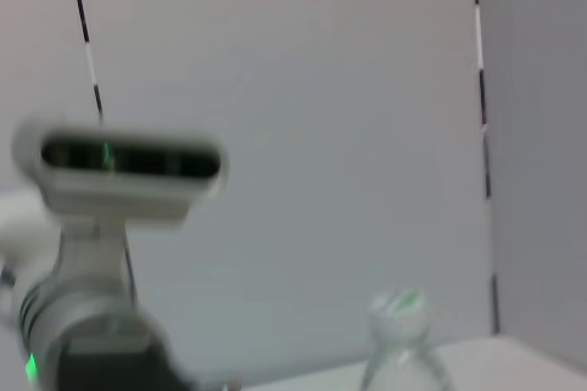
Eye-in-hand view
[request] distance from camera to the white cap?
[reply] 0.41 m.
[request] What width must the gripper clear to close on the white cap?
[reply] 0.03 m.
